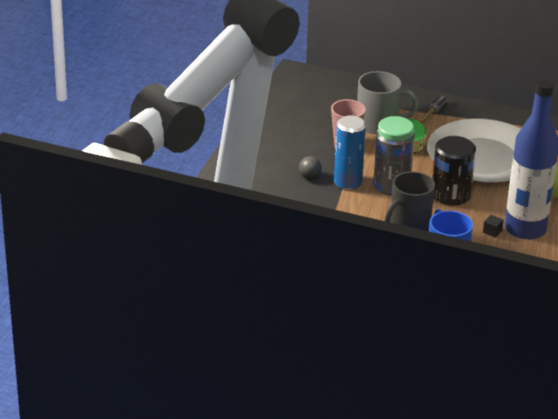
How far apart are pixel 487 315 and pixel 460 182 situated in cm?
88.3

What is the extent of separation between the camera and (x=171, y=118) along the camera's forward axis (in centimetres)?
259.2

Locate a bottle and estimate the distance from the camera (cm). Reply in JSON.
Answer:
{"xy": [533, 169], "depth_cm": 293.3}

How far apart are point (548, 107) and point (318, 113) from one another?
1.951ft

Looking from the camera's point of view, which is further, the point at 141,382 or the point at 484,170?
the point at 484,170

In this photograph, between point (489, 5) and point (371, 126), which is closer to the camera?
point (371, 126)

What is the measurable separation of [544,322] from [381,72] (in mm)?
1202

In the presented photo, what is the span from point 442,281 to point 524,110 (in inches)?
48.84

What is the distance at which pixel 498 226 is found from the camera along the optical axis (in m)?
3.01

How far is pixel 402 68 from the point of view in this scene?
3.65 meters

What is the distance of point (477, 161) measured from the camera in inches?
126.50

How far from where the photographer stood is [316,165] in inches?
123.31

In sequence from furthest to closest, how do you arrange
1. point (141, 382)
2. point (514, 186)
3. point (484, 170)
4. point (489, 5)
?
point (489, 5) > point (484, 170) > point (514, 186) > point (141, 382)

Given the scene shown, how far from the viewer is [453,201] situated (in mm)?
3087

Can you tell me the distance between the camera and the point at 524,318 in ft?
7.17

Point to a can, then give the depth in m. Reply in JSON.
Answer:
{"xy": [453, 170], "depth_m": 3.049}

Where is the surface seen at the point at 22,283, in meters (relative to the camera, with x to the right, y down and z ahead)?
(-0.376, 0.108, 2.475)

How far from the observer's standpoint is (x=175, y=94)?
102.97 inches

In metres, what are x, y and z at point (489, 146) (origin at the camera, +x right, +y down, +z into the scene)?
(0.406, -0.122, 3.256)
